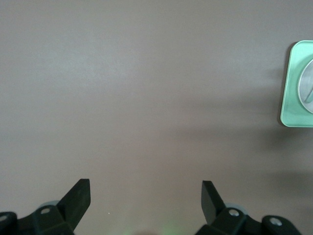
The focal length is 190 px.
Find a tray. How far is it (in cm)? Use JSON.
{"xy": [290, 92], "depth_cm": 59.6}
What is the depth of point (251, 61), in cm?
58.2
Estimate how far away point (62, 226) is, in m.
0.088
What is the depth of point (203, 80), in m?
0.589
